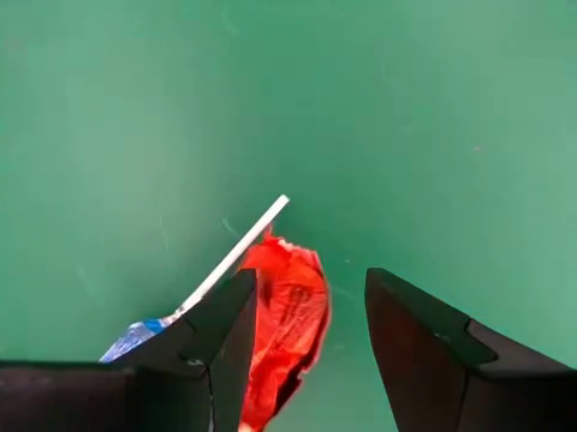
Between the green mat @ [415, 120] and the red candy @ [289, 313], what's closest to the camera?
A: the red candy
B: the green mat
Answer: A
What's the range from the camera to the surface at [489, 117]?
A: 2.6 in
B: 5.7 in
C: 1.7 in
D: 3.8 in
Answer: B
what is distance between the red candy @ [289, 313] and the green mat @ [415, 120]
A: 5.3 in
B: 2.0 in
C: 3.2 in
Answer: C
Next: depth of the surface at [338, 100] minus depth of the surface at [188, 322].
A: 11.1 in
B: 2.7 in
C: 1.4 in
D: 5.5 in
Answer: B
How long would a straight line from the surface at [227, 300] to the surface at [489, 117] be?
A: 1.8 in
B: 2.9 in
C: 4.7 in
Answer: C
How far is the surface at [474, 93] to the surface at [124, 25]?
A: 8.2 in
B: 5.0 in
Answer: B
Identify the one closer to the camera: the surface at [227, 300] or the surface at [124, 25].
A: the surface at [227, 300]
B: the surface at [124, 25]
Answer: A
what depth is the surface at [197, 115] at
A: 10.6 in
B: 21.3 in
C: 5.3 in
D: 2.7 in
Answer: C
